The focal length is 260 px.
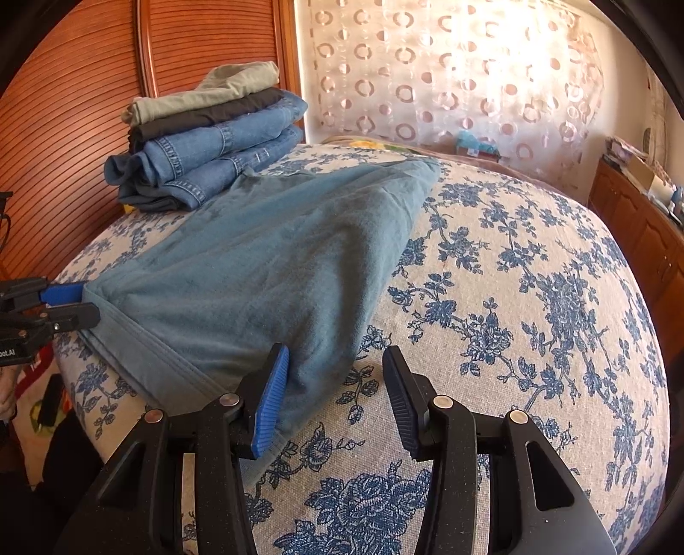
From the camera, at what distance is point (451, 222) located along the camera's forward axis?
21.7 cm

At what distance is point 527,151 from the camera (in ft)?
4.409

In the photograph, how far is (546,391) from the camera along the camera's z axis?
0.101 meters

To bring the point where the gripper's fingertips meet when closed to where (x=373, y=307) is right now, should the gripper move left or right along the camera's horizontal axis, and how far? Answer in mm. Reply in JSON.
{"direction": "right", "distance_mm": 20}

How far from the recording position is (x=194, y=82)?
629 mm

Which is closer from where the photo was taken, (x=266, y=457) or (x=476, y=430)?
(x=476, y=430)

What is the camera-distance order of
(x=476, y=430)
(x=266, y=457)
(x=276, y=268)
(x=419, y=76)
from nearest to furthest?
(x=476, y=430) < (x=266, y=457) < (x=276, y=268) < (x=419, y=76)

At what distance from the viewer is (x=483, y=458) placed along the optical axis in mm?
87

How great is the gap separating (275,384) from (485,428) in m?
0.075

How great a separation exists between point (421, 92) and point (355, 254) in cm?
198.7

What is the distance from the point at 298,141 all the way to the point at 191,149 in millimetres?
210

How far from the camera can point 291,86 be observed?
40.93 inches

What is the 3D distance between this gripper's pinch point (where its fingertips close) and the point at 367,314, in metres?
0.027

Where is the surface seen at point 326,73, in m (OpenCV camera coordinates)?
(-0.064, -1.696, 1.630)

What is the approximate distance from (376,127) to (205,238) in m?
2.065

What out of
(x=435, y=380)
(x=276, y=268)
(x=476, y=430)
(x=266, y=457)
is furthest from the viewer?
(x=276, y=268)

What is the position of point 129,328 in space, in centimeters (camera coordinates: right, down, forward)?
(-13.2, 2.9, 13.1)

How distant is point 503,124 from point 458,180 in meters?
1.785

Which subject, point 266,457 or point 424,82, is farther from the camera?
point 424,82

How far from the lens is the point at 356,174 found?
241 millimetres

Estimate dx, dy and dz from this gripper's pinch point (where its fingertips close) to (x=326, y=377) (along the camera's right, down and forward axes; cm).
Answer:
(-0.5, 0.8, -1.1)

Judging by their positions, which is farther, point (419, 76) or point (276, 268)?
point (419, 76)

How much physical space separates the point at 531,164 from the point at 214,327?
84.19 inches

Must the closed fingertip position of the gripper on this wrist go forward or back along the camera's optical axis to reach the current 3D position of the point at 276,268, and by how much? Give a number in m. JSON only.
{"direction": "forward", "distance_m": 0.034}

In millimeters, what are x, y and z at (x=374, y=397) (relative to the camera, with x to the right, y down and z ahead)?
(19, 54, 116)

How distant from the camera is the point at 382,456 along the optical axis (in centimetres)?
9.5

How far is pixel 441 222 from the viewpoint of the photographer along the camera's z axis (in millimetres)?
217
